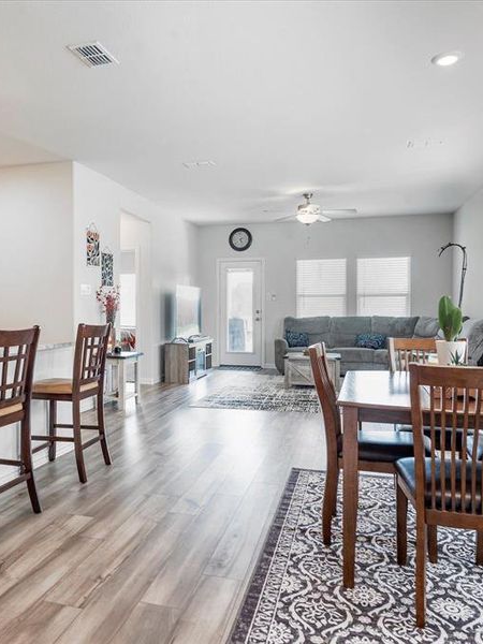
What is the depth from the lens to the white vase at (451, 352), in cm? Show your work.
Edge pixels: (436, 352), (467, 352)
Real size parallel to the image plane ≈ 15.6 cm
Apparent size = 467 - 436 = 31 px
Focal length ≈ 530 px
Distance from the camera = focal length × real size / apparent size = 530 × 15.6 / 31 = 266.7 cm
